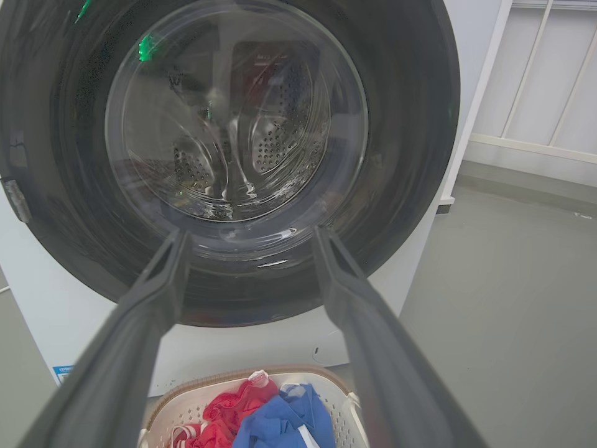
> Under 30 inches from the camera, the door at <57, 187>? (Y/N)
Y.
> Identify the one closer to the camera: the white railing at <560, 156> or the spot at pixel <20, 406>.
The spot at pixel <20, 406>.
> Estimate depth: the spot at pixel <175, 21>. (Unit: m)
0.282 meters.
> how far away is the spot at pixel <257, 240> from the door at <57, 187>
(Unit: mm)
255 millimeters.
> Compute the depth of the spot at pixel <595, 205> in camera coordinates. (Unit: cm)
155.7 centimeters.
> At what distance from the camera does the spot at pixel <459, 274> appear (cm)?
101.0 centimeters.
